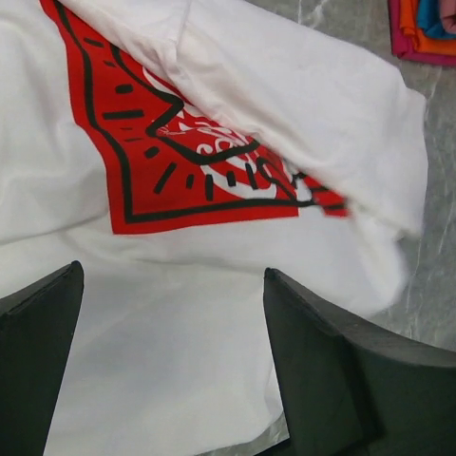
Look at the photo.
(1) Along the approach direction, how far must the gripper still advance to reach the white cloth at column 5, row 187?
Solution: 10.0 centimetres.
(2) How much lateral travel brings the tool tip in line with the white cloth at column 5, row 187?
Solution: Left by 11.9 centimetres.
